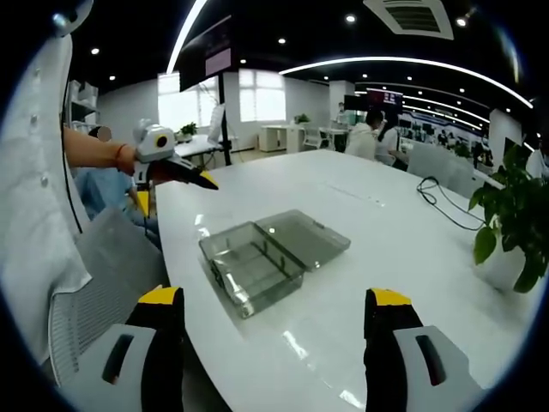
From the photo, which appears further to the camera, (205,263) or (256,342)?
(205,263)

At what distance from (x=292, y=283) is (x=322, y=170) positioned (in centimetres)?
67.4

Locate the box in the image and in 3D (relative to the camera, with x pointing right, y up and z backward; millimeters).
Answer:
[258,262], at (-30, -95, -321)

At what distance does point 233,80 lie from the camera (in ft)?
13.837

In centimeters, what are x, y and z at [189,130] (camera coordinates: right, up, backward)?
(-159.8, 149.0, -287.2)

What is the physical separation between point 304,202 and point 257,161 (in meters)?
0.552

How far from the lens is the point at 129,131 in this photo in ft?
11.003

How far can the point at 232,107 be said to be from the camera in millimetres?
4546

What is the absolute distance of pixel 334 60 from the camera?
130.69 inches

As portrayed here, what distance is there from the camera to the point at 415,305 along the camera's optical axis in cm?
19.9

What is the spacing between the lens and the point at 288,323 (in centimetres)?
21.4

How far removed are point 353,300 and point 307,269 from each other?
93 millimetres

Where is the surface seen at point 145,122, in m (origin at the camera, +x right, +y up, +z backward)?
(-0.243, 0.165, -0.246)

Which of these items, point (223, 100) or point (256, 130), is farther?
point (256, 130)

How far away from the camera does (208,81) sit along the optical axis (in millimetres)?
3909

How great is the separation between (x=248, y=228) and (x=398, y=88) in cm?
669.6

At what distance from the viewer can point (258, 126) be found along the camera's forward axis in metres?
5.152

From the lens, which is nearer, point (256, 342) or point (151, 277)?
point (256, 342)
